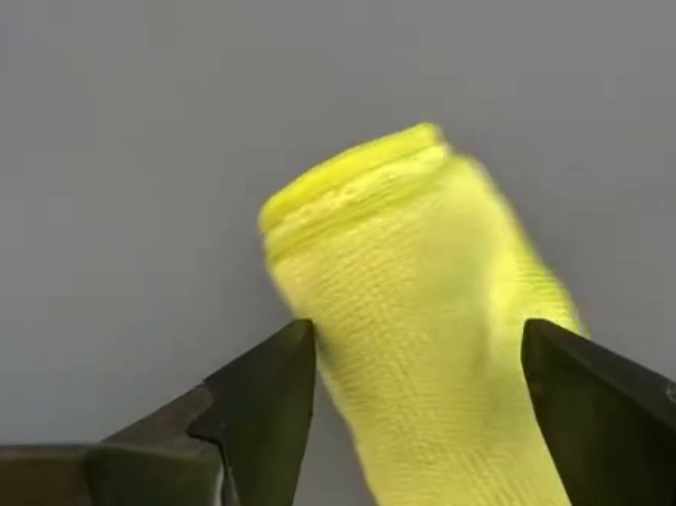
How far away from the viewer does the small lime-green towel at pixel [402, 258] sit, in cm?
10.4 cm
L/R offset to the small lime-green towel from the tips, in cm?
0.4 cm to the left
